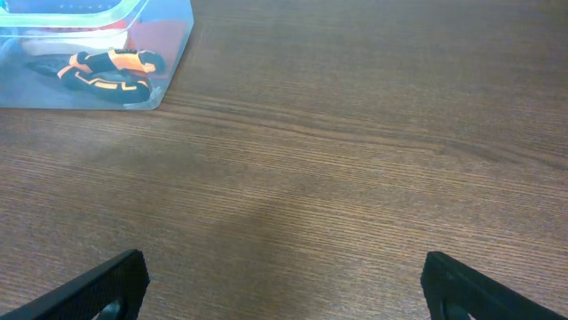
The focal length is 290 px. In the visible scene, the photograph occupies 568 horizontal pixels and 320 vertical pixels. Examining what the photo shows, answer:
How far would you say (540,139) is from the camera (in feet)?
0.83

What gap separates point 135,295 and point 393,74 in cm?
30.4

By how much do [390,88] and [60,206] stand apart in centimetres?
31.1

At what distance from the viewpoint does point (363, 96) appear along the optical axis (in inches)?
11.31

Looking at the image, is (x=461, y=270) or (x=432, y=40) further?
(x=432, y=40)

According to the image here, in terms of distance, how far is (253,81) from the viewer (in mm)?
304

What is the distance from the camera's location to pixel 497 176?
0.23 m

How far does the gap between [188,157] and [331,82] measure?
163mm

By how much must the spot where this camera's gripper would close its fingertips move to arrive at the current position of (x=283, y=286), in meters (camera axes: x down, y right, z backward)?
(0.048, 0.002, -0.091)

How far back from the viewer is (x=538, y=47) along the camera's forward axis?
1.079 ft

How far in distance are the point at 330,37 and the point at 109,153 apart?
10.69 inches

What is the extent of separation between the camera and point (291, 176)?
23.5cm

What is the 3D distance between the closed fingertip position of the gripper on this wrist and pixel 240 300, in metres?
0.10

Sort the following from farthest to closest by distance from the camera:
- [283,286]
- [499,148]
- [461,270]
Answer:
[499,148]
[283,286]
[461,270]

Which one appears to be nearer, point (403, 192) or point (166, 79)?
point (403, 192)

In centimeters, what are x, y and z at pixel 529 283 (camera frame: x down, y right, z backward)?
(8.0, 16.0, -18.4)

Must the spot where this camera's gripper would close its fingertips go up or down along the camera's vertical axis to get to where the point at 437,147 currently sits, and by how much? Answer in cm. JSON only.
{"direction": "up", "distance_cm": 4.5}

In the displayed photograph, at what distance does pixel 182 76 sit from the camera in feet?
1.02

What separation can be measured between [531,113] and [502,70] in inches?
2.51

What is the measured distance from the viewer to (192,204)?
8.69 inches

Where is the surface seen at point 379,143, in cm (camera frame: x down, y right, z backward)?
(-1.3, 8.6, -25.2)

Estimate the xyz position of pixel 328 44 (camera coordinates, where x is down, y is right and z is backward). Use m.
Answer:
(-0.134, 0.056, -0.339)

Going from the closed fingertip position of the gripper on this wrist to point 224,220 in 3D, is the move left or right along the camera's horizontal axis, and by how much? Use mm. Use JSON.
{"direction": "left", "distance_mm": 42}

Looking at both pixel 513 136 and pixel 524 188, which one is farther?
pixel 513 136

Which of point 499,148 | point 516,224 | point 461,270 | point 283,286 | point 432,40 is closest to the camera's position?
point 461,270

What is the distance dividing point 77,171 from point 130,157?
43 mm

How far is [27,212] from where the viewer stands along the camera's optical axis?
0.22m
